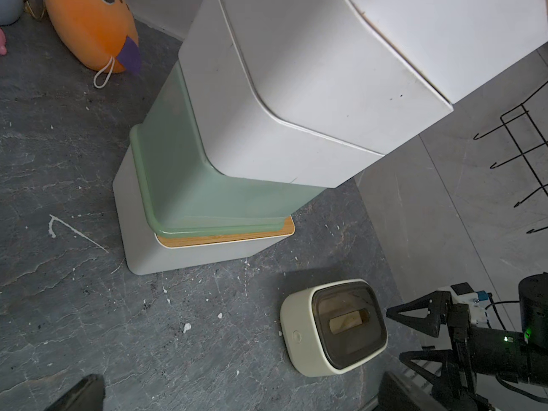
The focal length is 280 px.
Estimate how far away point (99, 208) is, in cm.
34.3
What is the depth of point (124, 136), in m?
0.40
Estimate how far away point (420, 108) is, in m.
0.21
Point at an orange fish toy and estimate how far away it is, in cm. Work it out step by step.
Position in the image: (91, 30)
Opposite edges: (63, 43), (130, 11)
Size in pixels = sqrt((130 - 63)^2 + (43 - 11)^2) = 74 px
Real size ≈ 9.2 cm
Distance = focal length * real size / size in pixels = 280 * 9.2 / 74 = 34.8 cm
